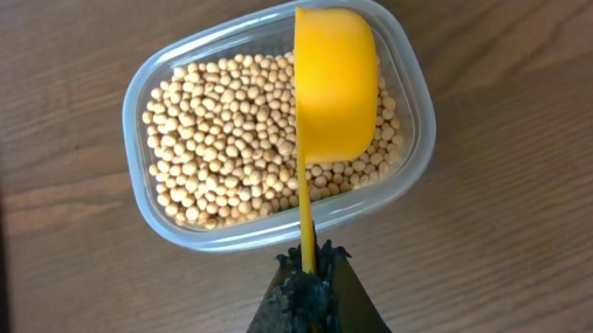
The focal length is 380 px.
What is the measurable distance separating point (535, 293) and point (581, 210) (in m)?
0.059

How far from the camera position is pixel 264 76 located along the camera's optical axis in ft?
0.730

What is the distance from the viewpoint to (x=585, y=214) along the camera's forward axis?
23.0cm

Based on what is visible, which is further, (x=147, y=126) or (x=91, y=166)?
(x=91, y=166)

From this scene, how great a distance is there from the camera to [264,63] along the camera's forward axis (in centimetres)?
22.3

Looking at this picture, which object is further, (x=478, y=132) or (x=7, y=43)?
(x=7, y=43)

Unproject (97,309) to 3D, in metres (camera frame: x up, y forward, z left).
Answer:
(-0.099, 0.269, 0.138)

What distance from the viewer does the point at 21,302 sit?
0.278 meters

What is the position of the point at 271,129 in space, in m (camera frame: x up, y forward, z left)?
(0.021, 0.215, 0.014)

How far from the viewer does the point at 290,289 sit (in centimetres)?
7.5

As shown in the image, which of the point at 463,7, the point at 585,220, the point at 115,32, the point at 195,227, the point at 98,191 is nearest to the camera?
the point at 195,227

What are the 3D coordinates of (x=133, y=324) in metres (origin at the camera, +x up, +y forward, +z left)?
(-0.107, 0.263, 0.111)

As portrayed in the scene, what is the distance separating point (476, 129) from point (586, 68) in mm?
83

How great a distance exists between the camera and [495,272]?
23.3 centimetres

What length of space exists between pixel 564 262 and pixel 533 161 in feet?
0.206

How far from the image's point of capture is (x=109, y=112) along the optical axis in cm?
29.2

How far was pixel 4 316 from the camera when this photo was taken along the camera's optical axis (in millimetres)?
278

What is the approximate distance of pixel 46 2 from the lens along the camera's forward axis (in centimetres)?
31.9

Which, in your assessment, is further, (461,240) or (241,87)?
(461,240)

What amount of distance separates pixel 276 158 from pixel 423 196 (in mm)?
104

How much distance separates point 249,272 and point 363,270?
75 millimetres

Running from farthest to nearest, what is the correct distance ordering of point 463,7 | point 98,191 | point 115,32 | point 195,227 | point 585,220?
point 115,32
point 98,191
point 463,7
point 585,220
point 195,227

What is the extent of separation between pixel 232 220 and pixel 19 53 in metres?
0.258
